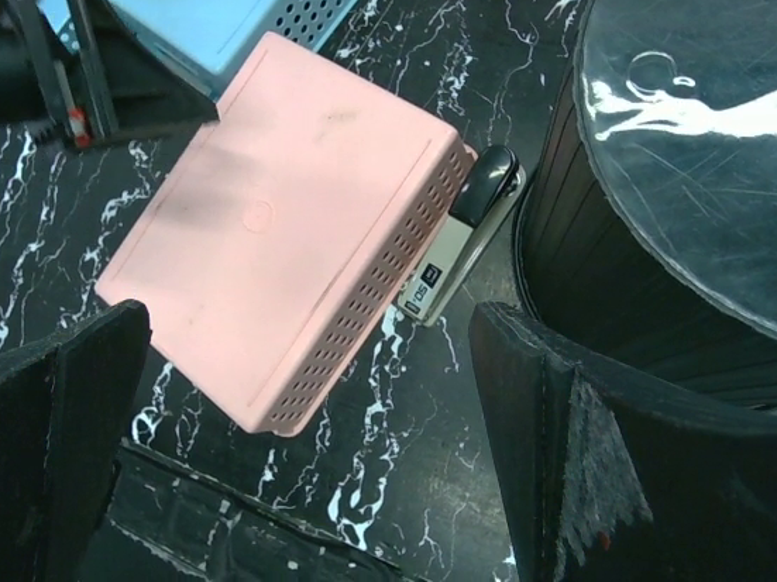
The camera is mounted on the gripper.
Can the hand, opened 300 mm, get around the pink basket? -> yes
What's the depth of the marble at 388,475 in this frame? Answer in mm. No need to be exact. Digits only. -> 439
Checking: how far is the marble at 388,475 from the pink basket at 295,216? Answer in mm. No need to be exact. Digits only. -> 218
